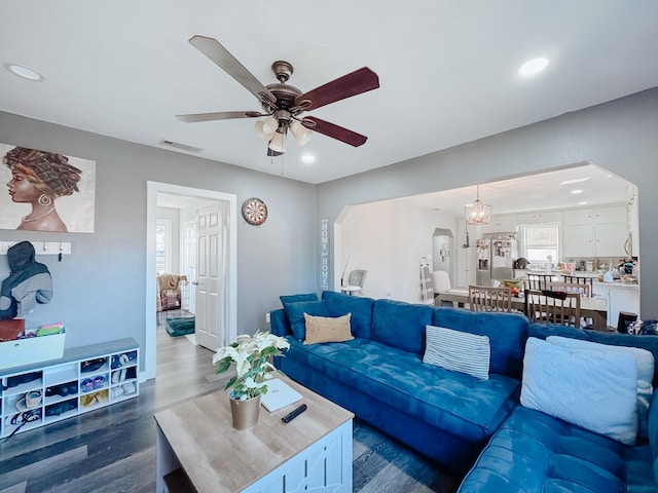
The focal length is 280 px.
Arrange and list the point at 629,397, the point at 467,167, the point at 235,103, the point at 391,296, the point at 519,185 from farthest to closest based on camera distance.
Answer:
the point at 391,296, the point at 519,185, the point at 467,167, the point at 235,103, the point at 629,397

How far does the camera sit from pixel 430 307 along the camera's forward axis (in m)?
2.60

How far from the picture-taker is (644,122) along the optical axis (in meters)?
2.05

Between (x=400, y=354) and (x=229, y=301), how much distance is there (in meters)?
2.34

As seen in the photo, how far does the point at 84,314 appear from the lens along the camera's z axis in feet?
8.82

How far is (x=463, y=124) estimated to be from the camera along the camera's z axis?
2551 mm

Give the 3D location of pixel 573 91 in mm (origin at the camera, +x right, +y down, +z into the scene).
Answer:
(1797, -1139, 2039)

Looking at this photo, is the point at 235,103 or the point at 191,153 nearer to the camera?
the point at 235,103

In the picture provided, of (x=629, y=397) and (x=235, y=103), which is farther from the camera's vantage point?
(x=235, y=103)

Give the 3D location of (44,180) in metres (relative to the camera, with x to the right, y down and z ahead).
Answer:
(-2.58, -0.60, 2.51)

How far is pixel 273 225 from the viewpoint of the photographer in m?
4.23

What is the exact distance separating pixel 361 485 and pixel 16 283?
3.06 metres

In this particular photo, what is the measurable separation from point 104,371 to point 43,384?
39 cm

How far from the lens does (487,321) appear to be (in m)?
2.19

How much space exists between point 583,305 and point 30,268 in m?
5.55

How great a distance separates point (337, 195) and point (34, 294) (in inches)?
141

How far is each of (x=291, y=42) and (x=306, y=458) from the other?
216cm

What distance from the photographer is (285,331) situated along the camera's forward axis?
3139 mm

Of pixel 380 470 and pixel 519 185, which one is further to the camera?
pixel 519 185

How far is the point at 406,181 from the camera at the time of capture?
3.54 m

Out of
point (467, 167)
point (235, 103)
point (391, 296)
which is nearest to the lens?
point (235, 103)

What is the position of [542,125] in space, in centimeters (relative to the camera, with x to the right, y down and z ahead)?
(192, -109, 249)

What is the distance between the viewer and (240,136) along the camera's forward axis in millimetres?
2803
